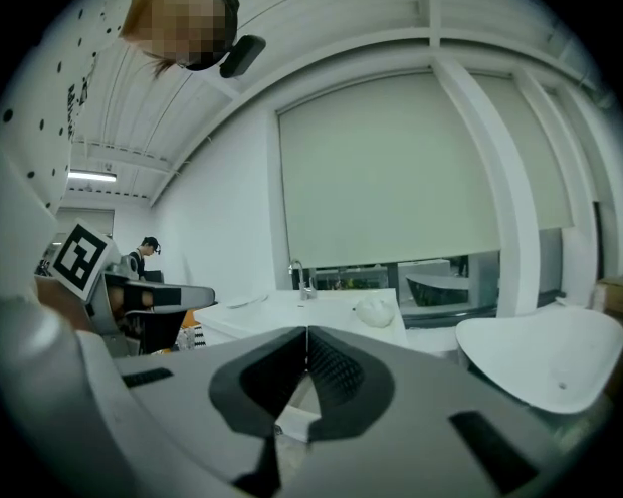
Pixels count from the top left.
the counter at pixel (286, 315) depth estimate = 74.4 centimetres
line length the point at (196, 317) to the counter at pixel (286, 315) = 50.9 centimetres
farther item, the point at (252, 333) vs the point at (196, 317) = The point at (196, 317)
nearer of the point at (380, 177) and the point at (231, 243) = The point at (380, 177)
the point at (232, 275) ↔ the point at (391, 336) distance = 128.6 centimetres
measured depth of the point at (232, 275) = 125.8 centimetres
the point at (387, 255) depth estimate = 91.2 centimetres
